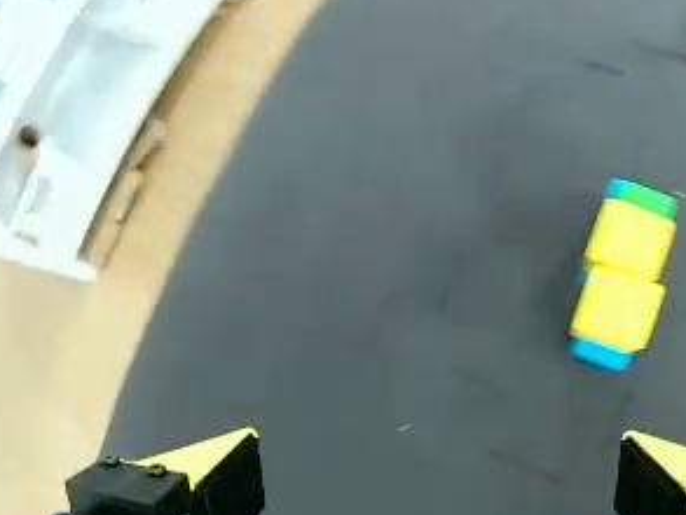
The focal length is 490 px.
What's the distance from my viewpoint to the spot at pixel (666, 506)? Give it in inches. 2.8 inches, roughly.
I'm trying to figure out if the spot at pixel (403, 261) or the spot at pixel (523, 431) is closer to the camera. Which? Pretty sure it's the spot at pixel (523, 431).
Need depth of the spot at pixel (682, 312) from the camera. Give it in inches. 9.5 inches, roughly.
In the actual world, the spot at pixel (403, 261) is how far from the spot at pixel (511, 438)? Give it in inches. It comes to 5.2 inches.
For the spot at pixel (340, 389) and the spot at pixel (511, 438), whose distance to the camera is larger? I'd go with the spot at pixel (340, 389).
